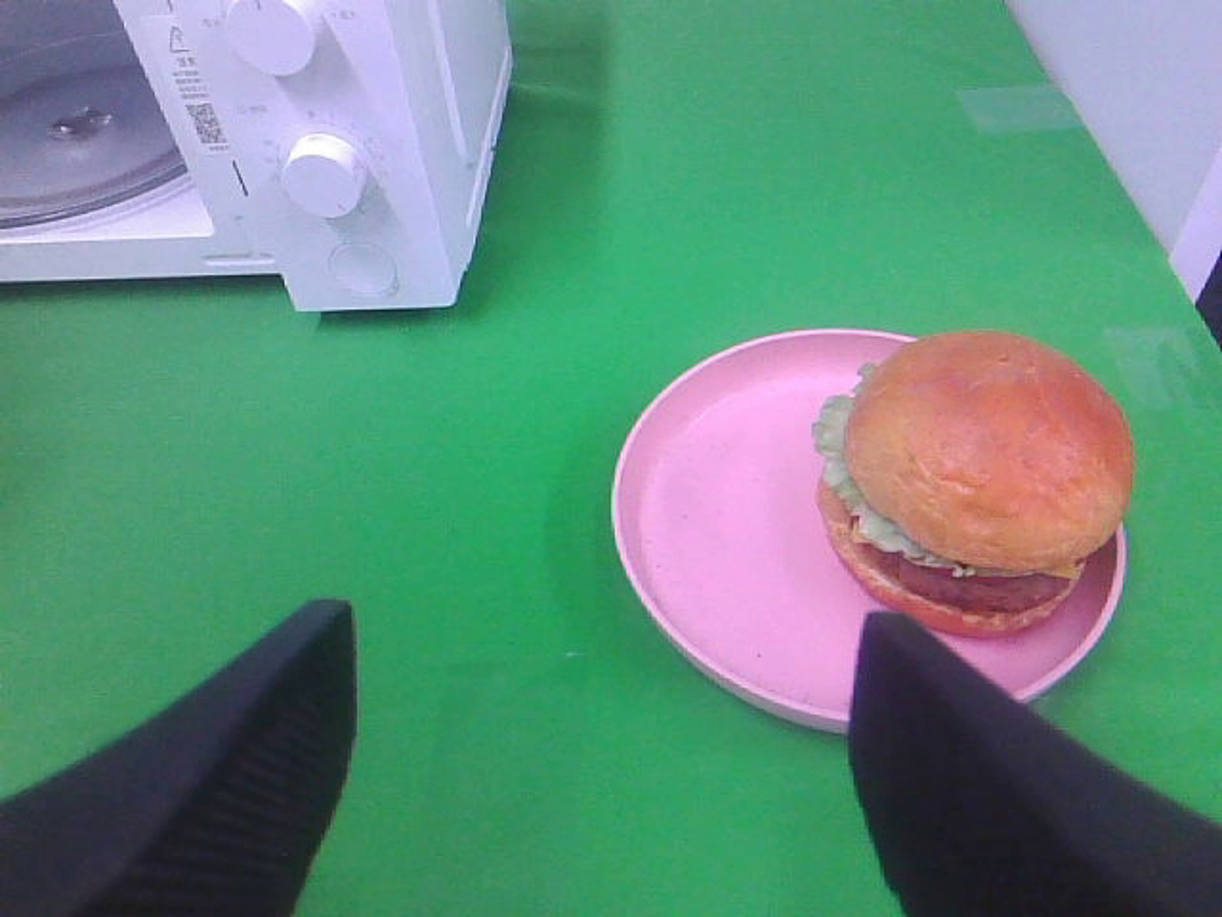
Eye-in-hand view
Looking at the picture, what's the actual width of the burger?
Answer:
116mm
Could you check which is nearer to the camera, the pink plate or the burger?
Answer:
The burger
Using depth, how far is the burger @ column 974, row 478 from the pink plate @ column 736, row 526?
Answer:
122mm
